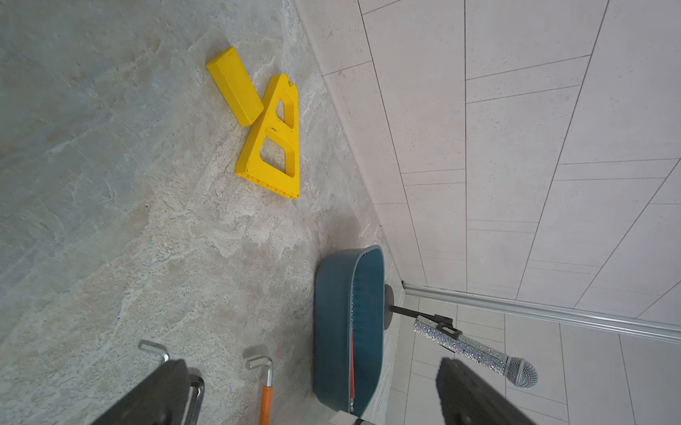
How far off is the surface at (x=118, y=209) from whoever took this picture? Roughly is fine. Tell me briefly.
17 cm, roughly.
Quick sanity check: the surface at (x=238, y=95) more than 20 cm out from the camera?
Yes.
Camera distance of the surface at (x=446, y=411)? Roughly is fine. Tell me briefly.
Depth: 9 cm.
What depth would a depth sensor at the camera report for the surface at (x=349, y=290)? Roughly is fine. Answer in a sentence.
The surface at (x=349, y=290) sits about 37 cm away.
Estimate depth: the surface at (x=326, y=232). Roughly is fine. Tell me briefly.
About 44 cm from the camera.
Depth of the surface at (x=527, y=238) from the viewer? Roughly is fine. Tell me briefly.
About 64 cm.
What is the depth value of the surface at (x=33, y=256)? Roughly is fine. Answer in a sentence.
That's 13 cm.
